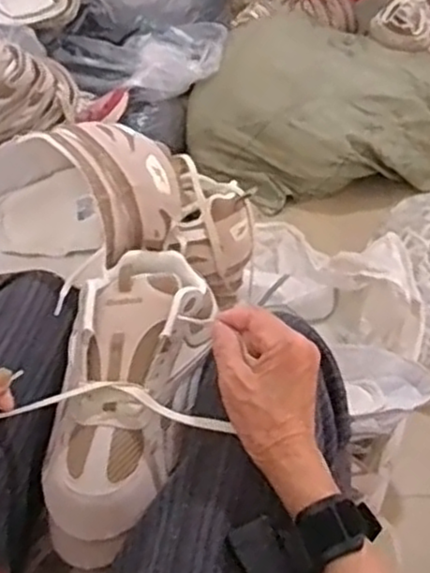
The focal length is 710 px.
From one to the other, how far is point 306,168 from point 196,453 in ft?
3.35

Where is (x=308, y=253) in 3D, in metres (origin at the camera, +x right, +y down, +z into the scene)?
(0.178, -0.064, 1.362)

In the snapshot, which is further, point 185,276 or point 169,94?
point 169,94

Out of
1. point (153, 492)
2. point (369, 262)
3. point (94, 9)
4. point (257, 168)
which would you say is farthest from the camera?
point (94, 9)

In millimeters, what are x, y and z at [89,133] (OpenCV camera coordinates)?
(-117, -143, 662)

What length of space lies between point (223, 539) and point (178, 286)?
0.20 metres

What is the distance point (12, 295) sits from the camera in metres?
0.63

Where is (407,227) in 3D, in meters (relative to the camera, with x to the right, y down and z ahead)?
(0.351, -0.107, 1.302)

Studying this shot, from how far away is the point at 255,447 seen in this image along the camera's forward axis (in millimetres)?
497

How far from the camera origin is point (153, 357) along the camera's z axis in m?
0.56

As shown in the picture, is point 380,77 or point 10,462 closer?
point 10,462

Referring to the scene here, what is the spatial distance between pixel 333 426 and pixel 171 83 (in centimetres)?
112.1

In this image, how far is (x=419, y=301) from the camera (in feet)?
3.70

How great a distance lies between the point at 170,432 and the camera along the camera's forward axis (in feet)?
1.87

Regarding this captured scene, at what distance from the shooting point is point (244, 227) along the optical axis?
0.73m

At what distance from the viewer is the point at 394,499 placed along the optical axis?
101.4 cm

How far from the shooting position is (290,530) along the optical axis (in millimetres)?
470

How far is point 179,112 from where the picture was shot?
1584 mm

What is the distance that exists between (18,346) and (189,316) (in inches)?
5.70

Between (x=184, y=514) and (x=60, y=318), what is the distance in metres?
0.21

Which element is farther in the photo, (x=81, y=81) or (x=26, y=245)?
(x=81, y=81)

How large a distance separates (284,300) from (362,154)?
407mm

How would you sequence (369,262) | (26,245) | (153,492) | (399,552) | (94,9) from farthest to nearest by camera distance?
(94,9) → (369,262) → (399,552) → (26,245) → (153,492)
